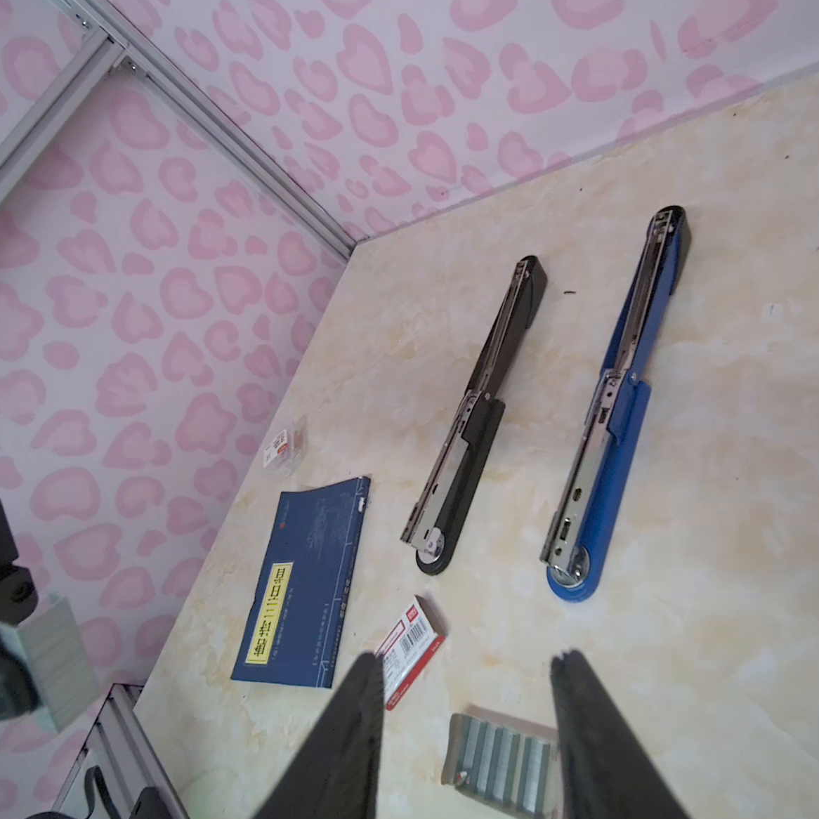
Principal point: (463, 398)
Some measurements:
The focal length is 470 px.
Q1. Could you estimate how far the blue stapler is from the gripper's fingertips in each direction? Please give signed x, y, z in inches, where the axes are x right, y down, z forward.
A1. (3.4, 0.0, 8.6)

